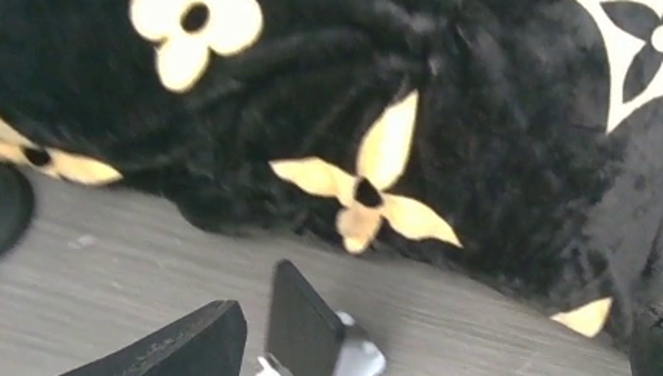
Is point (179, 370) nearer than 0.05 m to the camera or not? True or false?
false
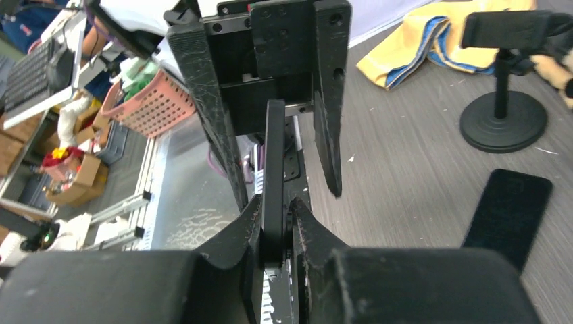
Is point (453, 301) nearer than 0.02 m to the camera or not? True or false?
false
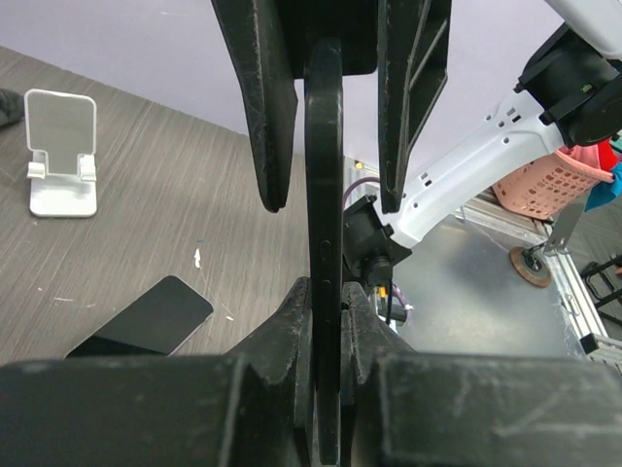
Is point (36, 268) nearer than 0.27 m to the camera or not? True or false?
false
